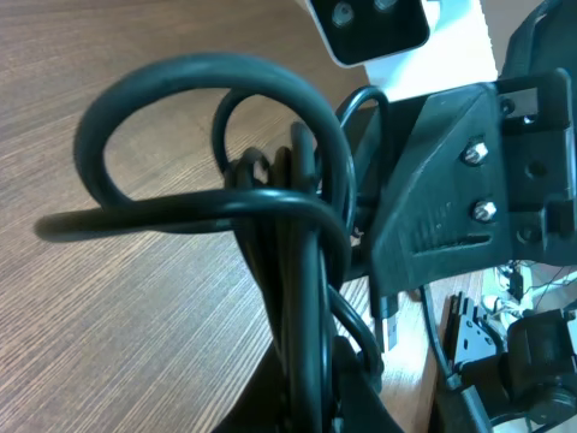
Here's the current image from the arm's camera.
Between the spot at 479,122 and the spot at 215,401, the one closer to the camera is the spot at 479,122.
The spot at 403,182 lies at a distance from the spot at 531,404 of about thirty-six centimetres.
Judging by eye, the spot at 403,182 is eleven centimetres from the camera.
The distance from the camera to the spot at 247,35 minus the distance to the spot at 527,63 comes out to forty-six centimetres.
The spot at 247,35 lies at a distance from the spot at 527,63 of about fifty-four centimetres.
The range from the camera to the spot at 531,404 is thirty-five centimetres.
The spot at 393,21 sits fourteen centimetres from the camera.
